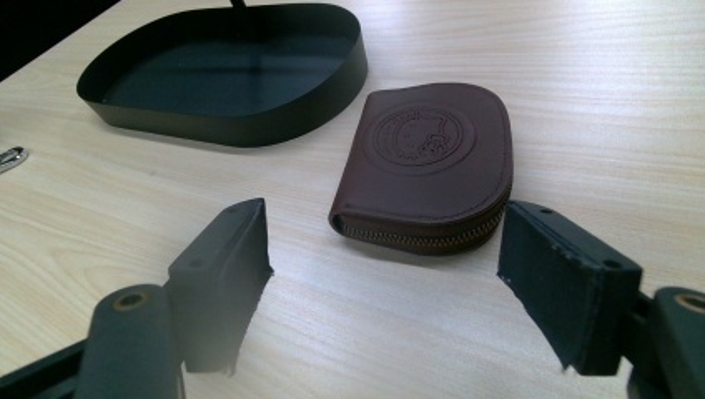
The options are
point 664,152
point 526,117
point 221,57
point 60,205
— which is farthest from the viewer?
point 221,57

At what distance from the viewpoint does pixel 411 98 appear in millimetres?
217

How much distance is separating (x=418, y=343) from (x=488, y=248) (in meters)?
0.057

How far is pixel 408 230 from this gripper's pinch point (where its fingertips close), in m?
0.056

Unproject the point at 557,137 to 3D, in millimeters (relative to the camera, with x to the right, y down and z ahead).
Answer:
(119, -36, 207)

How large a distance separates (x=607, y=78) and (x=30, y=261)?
0.397 m

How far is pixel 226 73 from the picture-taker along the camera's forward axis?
34.1 centimetres

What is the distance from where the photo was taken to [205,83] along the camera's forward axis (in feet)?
1.113

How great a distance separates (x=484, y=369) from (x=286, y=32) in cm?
33.2

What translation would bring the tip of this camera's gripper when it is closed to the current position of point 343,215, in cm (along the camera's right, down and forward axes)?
(-1.3, 0.1, 6.6)

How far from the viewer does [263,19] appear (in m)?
0.353

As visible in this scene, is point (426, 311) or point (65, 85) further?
point (65, 85)

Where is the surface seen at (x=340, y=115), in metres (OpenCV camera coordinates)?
(-0.009, -0.061, 0.264)

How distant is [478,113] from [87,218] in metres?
0.273

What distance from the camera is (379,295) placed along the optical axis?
17.2 centimetres

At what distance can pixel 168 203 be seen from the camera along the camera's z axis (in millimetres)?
248

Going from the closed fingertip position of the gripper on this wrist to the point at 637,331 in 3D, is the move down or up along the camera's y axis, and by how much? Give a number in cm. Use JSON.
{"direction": "down", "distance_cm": 1.7}

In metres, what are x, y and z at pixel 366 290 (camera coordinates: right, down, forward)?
(0.007, 0.044, 0.176)

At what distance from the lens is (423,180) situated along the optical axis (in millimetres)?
174

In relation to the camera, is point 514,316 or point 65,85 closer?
point 514,316

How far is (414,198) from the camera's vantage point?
16.8 centimetres

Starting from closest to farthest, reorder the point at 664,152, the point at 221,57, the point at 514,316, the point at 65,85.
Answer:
the point at 514,316, the point at 664,152, the point at 221,57, the point at 65,85

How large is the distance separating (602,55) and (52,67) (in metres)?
0.603

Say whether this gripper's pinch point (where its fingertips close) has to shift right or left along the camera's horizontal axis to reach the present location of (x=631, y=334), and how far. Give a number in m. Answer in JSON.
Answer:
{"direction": "right", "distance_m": 0.042}

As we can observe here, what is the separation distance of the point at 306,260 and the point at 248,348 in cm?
5.1

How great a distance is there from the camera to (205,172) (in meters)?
0.260

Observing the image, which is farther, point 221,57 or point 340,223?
point 221,57
